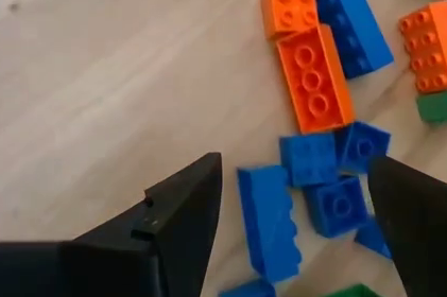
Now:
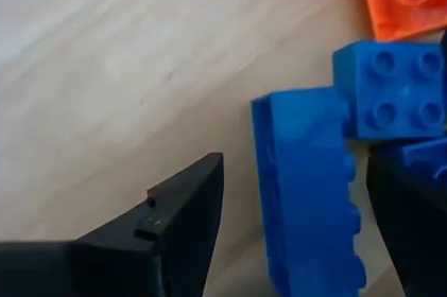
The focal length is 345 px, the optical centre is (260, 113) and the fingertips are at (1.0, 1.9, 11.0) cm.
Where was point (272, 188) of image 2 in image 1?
[252, 214]
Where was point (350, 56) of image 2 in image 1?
[288, 145]
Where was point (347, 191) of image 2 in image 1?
[289, 214]
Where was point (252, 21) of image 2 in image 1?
[235, 124]
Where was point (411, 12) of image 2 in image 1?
[317, 118]
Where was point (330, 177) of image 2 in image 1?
[279, 207]
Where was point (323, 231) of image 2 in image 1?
[278, 234]
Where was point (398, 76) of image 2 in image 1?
[313, 152]
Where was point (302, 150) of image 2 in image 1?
[266, 195]
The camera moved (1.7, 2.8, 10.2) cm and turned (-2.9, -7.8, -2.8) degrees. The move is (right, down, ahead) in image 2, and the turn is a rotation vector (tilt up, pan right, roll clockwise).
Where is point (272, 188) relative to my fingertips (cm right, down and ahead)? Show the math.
Match in image 1: (252, 214)
Lens distortion: small
Corrected for the turn = (252, 214) rotated by (2.9, 7.8, 2.8) degrees = (294, 196)
Shift in x = 294 - 272 = 22 px
Pixels from centre = 294 - 260 = 34 px
Depth = (focal length · move right - pixels from centre · move ahead) / shift = (345 · 1.7 - 34 · 10.2) / 22 = (586.5 - 346.8) / 22 = 239.7 / 22 = 10.9 cm
Right of the camera = (x - centre x) · depth / focal length = (272 - 260) · 10.9 / 345 = 0.4 cm
Down from the camera = (y - centre y) · depth / focal length = (188 - 113) · 10.9 / 345 = 2.4 cm
From the fingertips = (right, down, depth) - fingertips = (0.4, 2.4, 10.9) - (1.0, 1.9, 11.0) = (-0.6, 0.5, -0.1) cm
Between the fingers? yes
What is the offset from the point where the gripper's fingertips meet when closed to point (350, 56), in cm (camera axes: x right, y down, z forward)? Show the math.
Match in image 1: (288, 145)
Lens distortion: small
Corrected for the turn = (288, 145) rotated by (2.9, 7.8, 2.8) degrees = (335, 130)
Shift in y = 130 - 56 = 74 px
Pixels from centre = 130 - 113 = 17 px
Depth = (focal length · move down - pixels from centre · move ahead) / shift = (345 · 2.8 - 17 · 10.2) / 74 = (966 - 173.4) / 74 = 792.6 / 74 = 10.7 cm
Right of the camera = (x - centre x) · depth / focal length = (350 - 260) · 10.7 / 345 = 2.8 cm
Down from the camera = (y - centre y) · depth / focal length = (56 - 113) · 10.7 / 345 = -1.8 cm
From the fingertips = (right, down, depth) - fingertips = (2.8, -1.8, 10.7) - (1.0, 1.9, 11.0) = (1.8, -3.7, -0.3) cm
Between the fingers? no
